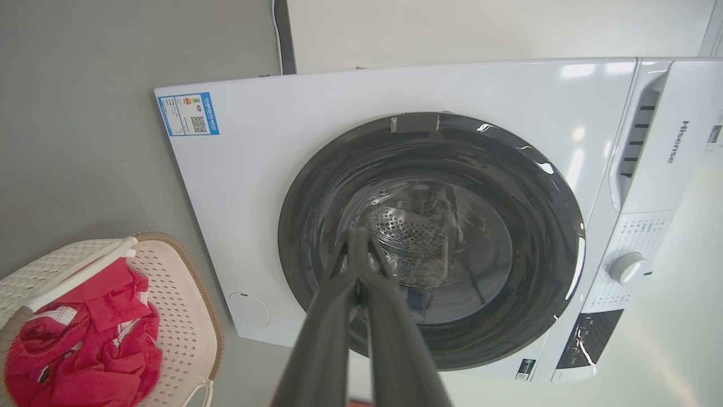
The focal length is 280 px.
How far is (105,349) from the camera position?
354 millimetres

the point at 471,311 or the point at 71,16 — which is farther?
the point at 471,311

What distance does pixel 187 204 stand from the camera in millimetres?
534

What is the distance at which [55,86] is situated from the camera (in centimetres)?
31.5

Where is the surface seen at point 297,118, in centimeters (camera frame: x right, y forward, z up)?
(-9.4, 40.9, 14.4)

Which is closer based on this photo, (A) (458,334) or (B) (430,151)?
(B) (430,151)

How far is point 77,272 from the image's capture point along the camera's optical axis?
253 millimetres

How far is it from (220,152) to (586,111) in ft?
1.78

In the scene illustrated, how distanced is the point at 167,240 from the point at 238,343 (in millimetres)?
481

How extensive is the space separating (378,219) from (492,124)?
23.5cm

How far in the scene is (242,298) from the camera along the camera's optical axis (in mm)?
619

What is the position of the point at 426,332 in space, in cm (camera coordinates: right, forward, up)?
(13.1, 54.8, -23.2)

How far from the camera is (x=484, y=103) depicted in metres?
0.36

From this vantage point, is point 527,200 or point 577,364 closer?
point 527,200

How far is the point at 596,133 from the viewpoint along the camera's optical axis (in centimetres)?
36.8

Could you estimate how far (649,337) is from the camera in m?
0.55

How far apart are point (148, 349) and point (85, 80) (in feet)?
1.28

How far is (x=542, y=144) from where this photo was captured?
14.62 inches

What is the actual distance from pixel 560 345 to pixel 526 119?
0.47m

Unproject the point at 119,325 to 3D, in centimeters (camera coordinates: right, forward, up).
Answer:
(-34.1, 37.9, -15.6)

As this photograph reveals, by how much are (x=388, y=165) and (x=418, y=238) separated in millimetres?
173
